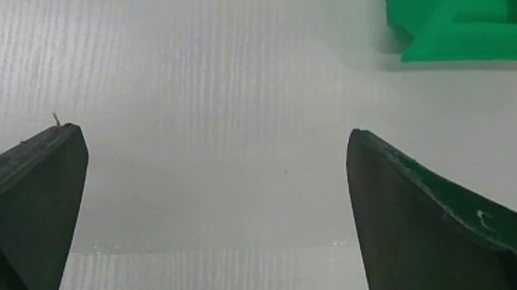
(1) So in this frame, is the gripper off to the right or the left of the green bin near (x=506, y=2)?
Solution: left
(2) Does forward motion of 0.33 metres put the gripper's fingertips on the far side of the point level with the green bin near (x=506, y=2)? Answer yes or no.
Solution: yes
